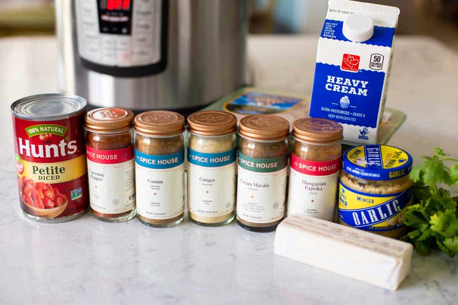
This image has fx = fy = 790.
**Question:** Determine the distance from the can of diced tomatoes at (51, 156) to the metal can lid at (48, 107).
a. 1.6 inches b. 2.3 inches
**Answer:** b

**Question:** I want to know how far the point at (336, 192) is from the camera.
a. 97.3 inches b. 30.8 inches c. 54.8 inches
**Answer:** b

**Question:** What's the distance to the copper spice jar lid at (159, 123) from the camera position?
a. 18.2 inches b. 29.8 inches
**Answer:** b

